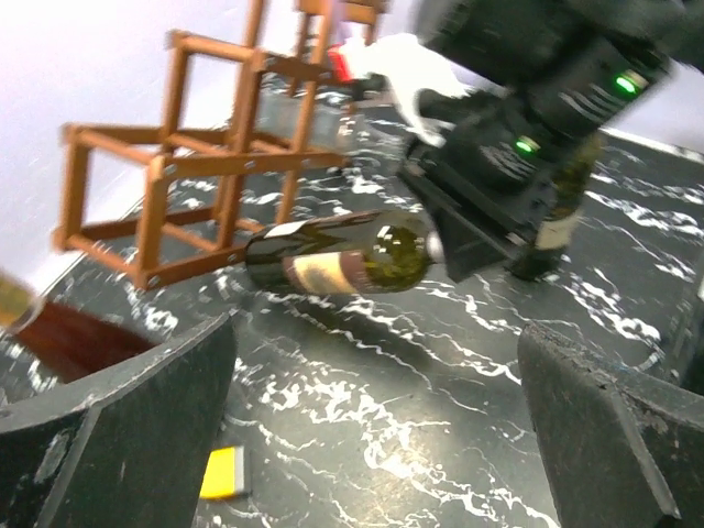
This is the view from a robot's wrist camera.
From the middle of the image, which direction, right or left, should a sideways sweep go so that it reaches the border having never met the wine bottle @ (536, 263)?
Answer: Left.
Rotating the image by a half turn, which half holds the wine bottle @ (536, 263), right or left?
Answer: Left.
